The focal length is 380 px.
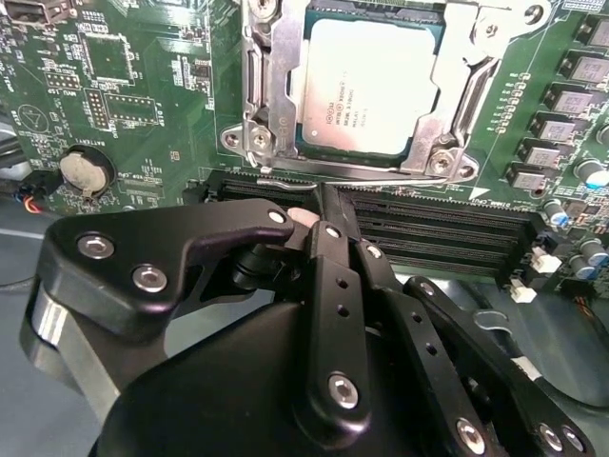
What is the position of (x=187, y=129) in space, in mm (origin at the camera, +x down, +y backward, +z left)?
(-39, -153, 47)

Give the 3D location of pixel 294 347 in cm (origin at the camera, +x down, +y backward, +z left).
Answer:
(2.4, -7.5, 0.2)

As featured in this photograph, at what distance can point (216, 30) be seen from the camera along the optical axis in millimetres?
127

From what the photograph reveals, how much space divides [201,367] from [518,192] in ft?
0.482

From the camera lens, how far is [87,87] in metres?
0.145

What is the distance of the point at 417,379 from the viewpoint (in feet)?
0.249

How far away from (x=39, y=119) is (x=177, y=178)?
6.1 centimetres

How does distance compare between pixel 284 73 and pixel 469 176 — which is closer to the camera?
pixel 284 73

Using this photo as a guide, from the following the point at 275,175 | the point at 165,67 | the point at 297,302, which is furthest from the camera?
the point at 275,175

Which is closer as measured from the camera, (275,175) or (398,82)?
(398,82)

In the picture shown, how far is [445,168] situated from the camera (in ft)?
0.477

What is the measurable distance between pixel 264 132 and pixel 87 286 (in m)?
0.093

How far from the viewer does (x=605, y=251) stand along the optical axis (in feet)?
0.531

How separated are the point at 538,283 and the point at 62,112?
214mm

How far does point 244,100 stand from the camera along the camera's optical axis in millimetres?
136

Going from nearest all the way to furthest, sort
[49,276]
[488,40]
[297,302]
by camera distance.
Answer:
[49,276], [297,302], [488,40]

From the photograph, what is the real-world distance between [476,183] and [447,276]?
0.056 m

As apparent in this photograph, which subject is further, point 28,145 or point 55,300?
point 28,145

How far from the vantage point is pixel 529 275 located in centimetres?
16.3

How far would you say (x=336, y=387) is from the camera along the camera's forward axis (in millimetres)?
63

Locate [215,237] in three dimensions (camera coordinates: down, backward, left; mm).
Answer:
(3, -90, 21)

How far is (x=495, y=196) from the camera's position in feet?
0.521

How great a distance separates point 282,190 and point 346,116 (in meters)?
0.043
